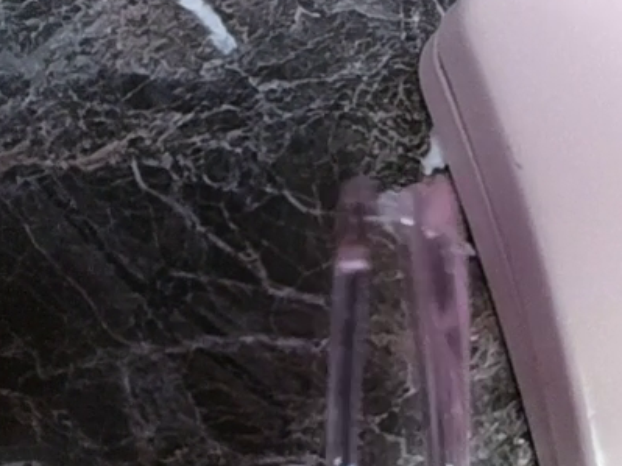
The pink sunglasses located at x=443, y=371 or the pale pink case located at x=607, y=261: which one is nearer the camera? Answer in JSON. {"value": "pale pink case"}
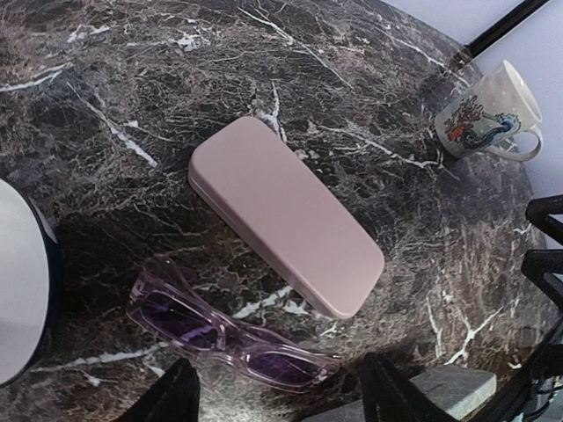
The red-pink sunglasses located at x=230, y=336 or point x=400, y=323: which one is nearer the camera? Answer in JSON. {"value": "red-pink sunglasses located at x=230, y=336"}
